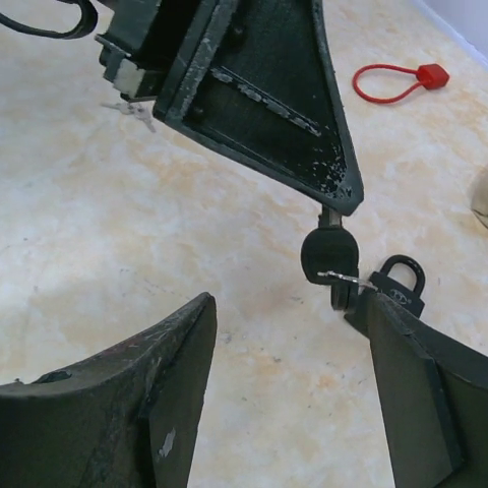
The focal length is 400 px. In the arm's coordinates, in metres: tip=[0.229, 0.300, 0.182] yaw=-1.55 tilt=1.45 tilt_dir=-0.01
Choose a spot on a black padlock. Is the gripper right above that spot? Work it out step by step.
Black padlock: pixel (414, 302)
Going straight down, the gripper lands at: (240, 398)
Offset right in the image ≈ 0.136 m
Offset up in the image ≈ 0.078 m
Image right, in the arm's axes = (cos(yaw), sin(yaw)) = (cos(-1.55), sin(-1.55)) = (0.021, -1.000)
Image up, in the arm's axes = (-sin(yaw), cos(yaw)) = (1.000, 0.021)
Move = offset right × image right + offset up × image up = 0.136 × (0.021, -1.000) + 0.078 × (1.000, 0.021) = (0.081, -0.134) m
Goal = tip + move = (0.229, 0.300) + (0.081, -0.134) = (0.310, 0.166) m
Length of the move = √(0.081² + (-0.134)²) = 0.157 m
Lined up (within 0.02 m)? 0.157 ≥ 0.02, so no
